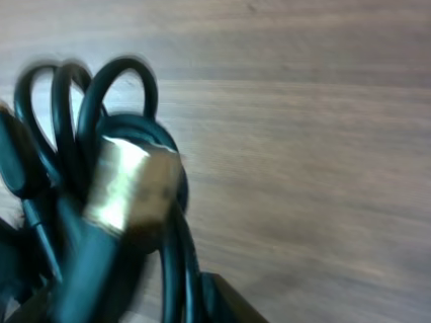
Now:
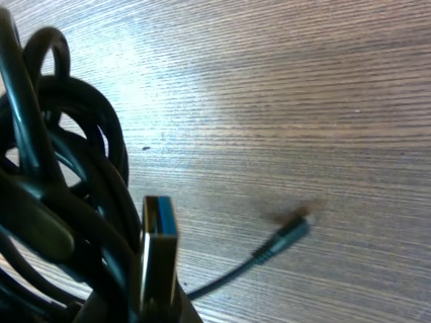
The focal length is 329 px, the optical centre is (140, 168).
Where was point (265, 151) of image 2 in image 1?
[274, 261]
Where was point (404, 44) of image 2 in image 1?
[385, 212]
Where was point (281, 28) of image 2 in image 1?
[303, 175]
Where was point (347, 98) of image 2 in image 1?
[343, 238]
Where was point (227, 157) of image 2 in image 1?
[241, 258]
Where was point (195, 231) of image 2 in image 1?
hidden
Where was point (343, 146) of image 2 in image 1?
[335, 272]
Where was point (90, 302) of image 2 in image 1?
on the gripper
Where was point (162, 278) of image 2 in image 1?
on the gripper
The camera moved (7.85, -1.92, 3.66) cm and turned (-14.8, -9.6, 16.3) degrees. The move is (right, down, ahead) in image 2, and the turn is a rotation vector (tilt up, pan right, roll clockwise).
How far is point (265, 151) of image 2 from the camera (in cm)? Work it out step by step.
Match in image 1: (274, 261)
Lens distortion: small
With the camera's turn undone = (274, 261) rotated by (14.8, 9.6, -16.3) degrees = (349, 127)
Disparity in x = 349 − 265 = 84 px
Pixels from centre = 349 − 140 = 209 px
Depth = (focal length × move right − pixels from centre × move ahead) / disparity = (329 × 7.85 − 209 × 3.66) / 84 = (2582.65 − 764.94) / 84 = 1817.71 / 84 = 21.6 cm
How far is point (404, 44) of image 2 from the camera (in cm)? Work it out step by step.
Match in image 1: (385, 212)
Lens distortion: small
With the camera's turn undone = (385, 212) rotated by (14.8, 9.6, -16.3) degrees = (483, 34)
Disparity in x = 483 − 404 = 79 px
Pixels from centre = 483 − 140 = 343 px
Depth = (focal length × move right − pixels from centre × move ahead) / disparity = (329 × 7.85 − 343 × 3.66) / 79 = (2582.65 − 1255.38) / 79 = 1327.27 / 79 = 16.8 cm
